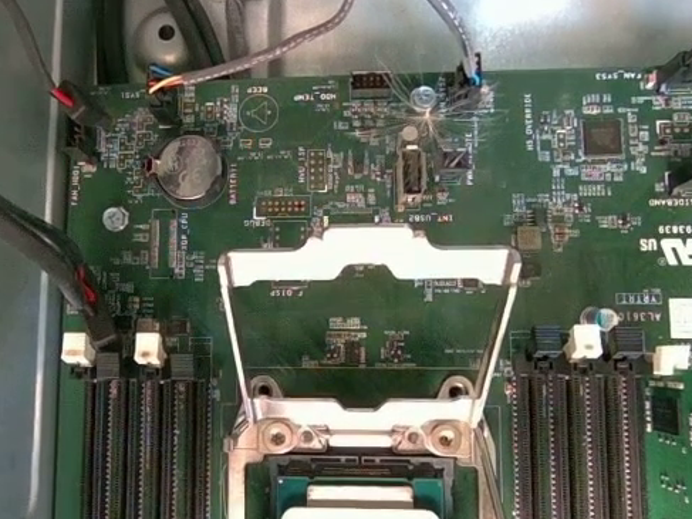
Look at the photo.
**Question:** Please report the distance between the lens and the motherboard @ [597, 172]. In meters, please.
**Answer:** 0.162m.

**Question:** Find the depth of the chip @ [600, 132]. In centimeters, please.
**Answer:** 16.3cm.

